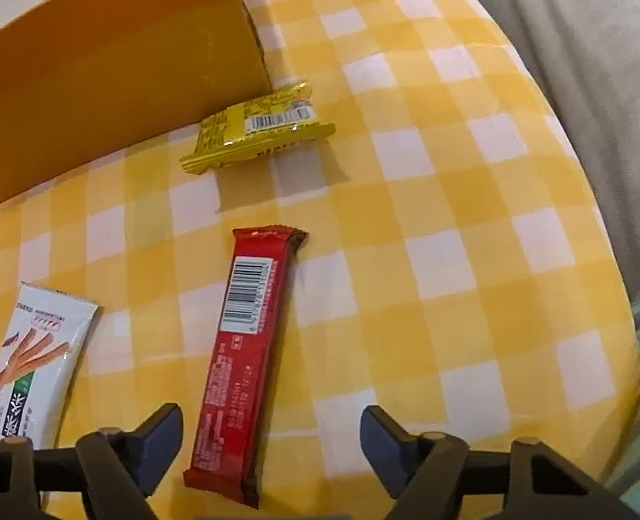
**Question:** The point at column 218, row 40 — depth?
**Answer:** approx. 19.5 cm

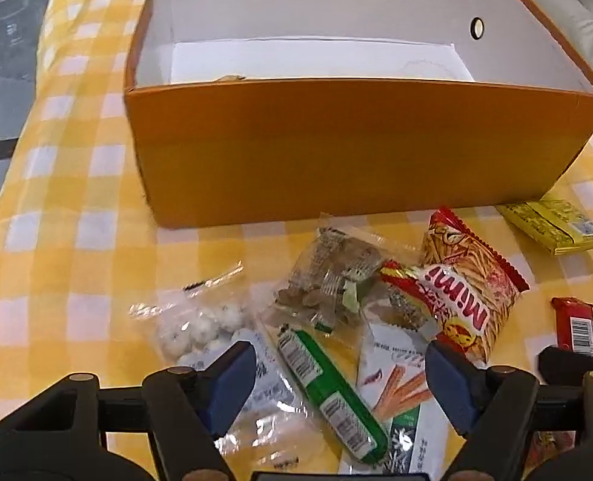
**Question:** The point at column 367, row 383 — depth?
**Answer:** approx. 23.7 cm

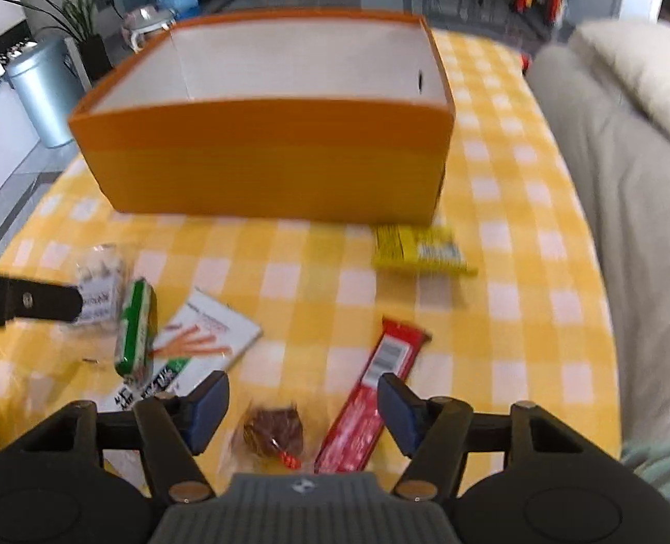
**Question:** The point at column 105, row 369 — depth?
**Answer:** approx. 23.7 cm

